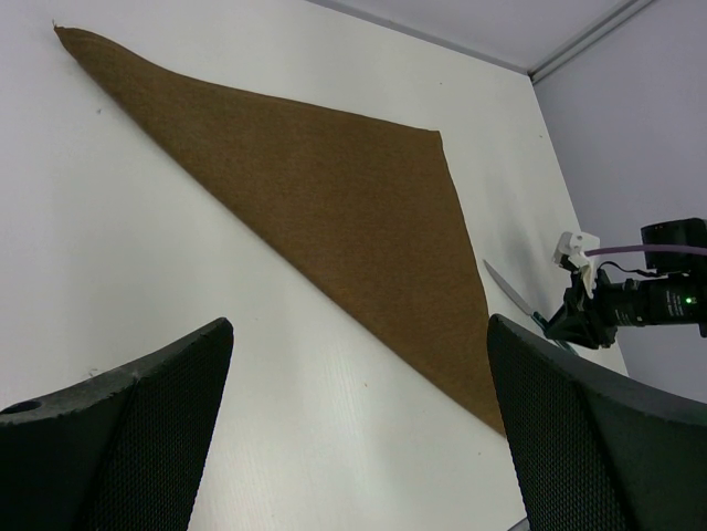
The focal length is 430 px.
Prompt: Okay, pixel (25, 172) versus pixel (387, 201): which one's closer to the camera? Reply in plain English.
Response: Between pixel (25, 172) and pixel (387, 201), the one closer to the camera is pixel (25, 172).

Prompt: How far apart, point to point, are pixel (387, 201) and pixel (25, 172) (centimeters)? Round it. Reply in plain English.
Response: The Euclidean distance from pixel (387, 201) to pixel (25, 172) measures 36 centimeters.

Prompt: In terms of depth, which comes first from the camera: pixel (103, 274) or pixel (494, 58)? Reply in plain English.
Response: Between pixel (103, 274) and pixel (494, 58), the lens is nearest to pixel (103, 274).

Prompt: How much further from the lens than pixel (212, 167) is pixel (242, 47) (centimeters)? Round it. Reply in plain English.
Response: The camera's distance to pixel (242, 47) is greater than its distance to pixel (212, 167) by 7 centimeters.

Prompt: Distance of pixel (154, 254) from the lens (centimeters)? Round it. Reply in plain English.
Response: Relative to the camera, pixel (154, 254) sits at a depth of 37 centimeters.

